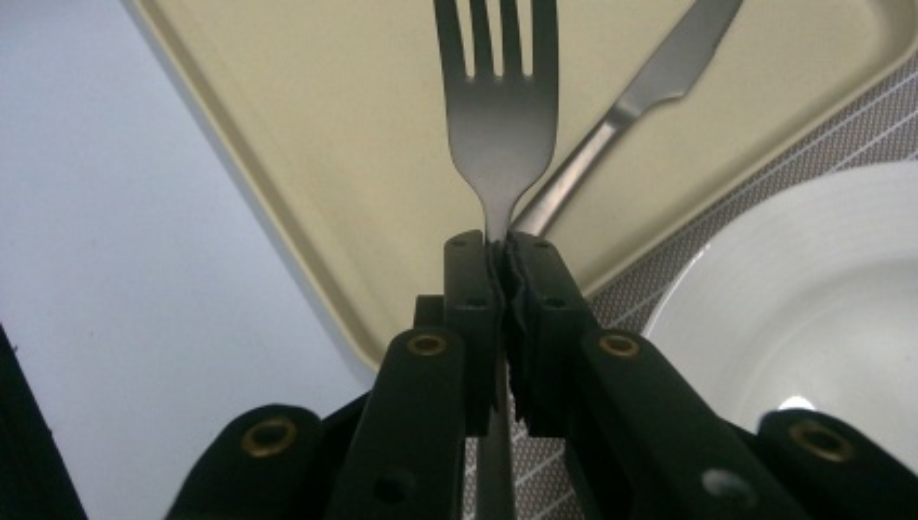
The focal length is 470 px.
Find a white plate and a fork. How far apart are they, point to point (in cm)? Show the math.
White plate: at (782, 326), depth ≈ 15.3 cm
Fork: at (501, 105), depth ≈ 10.0 cm
Offset across the image ≈ 11.1 cm
Depth offset = 15.3 − 10.0 = 5.3 cm
Distance = √(offset across the image² + depth offset²) = √(11.1² + 5.3²) = 12.3 cm
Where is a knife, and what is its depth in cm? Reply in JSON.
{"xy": [667, 76], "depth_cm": 19.2}
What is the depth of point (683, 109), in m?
0.19
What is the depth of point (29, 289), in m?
0.19
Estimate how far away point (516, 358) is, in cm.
8.8
